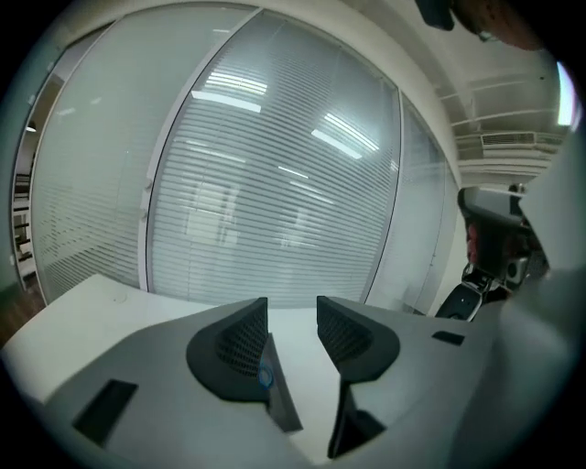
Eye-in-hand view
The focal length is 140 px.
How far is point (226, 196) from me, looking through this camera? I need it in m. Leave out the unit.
0.423
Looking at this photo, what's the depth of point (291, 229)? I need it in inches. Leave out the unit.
20.8
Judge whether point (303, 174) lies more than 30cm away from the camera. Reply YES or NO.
YES.
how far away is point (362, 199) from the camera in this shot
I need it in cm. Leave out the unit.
62.9
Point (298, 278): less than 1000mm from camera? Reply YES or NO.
YES.
